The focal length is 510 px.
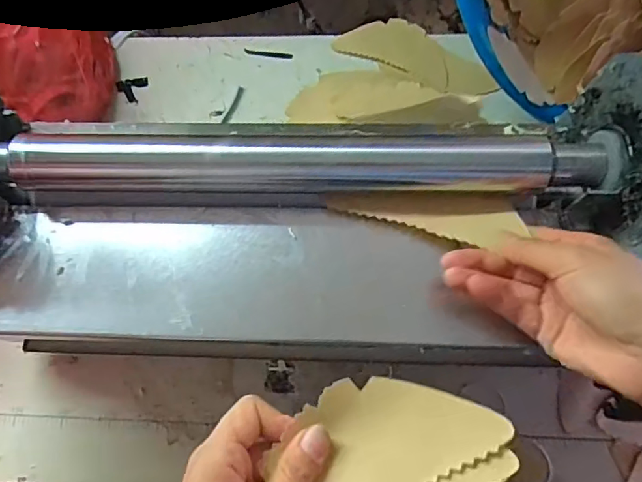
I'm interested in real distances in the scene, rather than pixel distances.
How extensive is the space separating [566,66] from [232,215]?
408mm

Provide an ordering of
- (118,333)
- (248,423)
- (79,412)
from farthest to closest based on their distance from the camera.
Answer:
1. (79,412)
2. (118,333)
3. (248,423)

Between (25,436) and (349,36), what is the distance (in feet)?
1.928

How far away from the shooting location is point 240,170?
0.379 meters

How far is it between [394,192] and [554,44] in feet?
0.992

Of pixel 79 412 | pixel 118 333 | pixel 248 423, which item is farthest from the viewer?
pixel 79 412

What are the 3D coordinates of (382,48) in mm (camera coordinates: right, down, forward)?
(73, -240, 647)

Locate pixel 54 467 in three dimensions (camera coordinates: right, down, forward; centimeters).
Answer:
(-27.1, 22.9, 50.0)

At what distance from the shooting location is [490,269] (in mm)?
347

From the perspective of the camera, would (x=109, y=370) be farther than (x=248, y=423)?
Yes

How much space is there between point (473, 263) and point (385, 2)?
647 millimetres

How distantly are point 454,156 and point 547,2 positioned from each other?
10.72 inches

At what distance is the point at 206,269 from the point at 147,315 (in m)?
0.053

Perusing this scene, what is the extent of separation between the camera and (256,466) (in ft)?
0.928

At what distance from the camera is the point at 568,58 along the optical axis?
1.846 ft

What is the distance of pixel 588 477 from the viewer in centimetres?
52.1

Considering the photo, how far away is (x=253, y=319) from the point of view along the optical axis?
361mm

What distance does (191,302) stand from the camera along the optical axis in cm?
36.0

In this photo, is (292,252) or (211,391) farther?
(211,391)

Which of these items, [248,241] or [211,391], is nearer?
[248,241]

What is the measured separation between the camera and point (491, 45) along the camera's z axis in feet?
1.728

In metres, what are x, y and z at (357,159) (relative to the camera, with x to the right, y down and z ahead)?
(0.025, -0.061, 0.389)

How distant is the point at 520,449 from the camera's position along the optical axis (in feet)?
1.740
